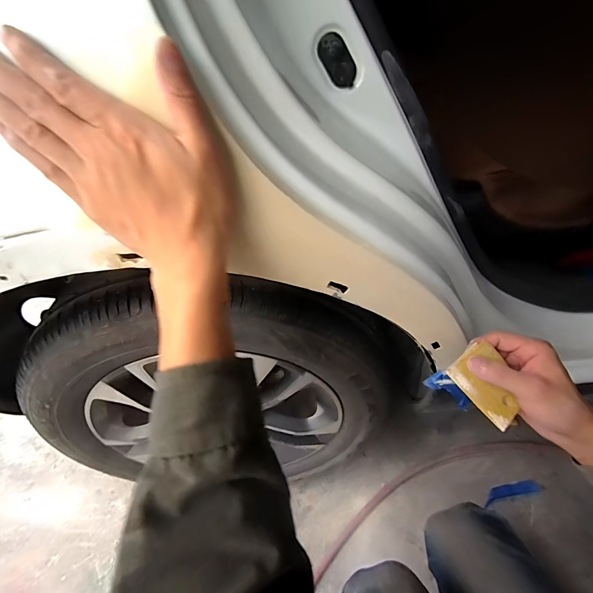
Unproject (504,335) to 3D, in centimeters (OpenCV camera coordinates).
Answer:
(21.4, 4.0, 34.0)

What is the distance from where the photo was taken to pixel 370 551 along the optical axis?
689mm

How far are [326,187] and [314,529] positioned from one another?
716mm

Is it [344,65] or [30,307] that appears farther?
[30,307]

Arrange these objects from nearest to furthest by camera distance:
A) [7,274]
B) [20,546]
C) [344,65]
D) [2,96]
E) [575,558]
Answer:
1. [2,96]
2. [7,274]
3. [344,65]
4. [575,558]
5. [20,546]

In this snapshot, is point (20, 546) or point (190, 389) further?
point (20, 546)

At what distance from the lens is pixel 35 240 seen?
0.258 metres

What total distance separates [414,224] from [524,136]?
743 mm

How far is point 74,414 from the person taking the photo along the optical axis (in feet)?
1.698

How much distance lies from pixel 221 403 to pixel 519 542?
1.800ft

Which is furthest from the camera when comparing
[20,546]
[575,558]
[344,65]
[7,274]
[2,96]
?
[20,546]

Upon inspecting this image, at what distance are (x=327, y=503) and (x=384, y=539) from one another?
0.435ft

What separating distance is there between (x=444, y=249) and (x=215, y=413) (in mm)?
309

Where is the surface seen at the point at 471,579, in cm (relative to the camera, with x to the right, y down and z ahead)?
(23.7, 38.3, 44.8)

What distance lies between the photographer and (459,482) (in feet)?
2.439

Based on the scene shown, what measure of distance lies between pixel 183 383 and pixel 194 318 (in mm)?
39

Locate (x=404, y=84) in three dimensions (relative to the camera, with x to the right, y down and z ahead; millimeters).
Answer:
(110, -216, 336)

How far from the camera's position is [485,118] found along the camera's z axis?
2.875 ft

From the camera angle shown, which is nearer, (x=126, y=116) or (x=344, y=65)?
(x=126, y=116)

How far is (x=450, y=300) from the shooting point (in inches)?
14.37

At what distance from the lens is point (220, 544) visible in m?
0.183

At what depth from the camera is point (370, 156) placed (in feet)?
1.282

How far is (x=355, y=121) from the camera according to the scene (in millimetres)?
362
